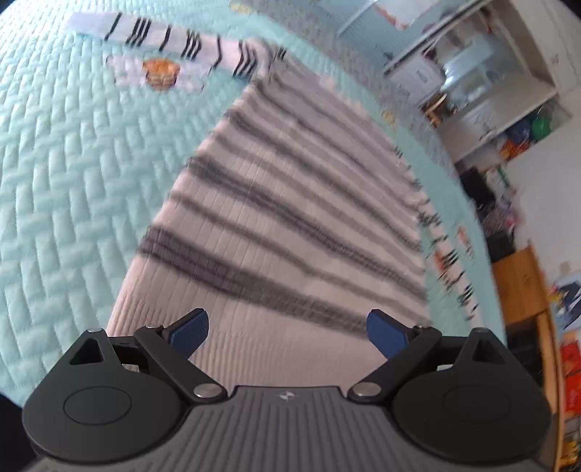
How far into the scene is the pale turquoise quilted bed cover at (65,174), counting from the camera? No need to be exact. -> 149 mm
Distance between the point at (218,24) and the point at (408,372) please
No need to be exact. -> 634 mm
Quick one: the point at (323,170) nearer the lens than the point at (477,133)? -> Yes
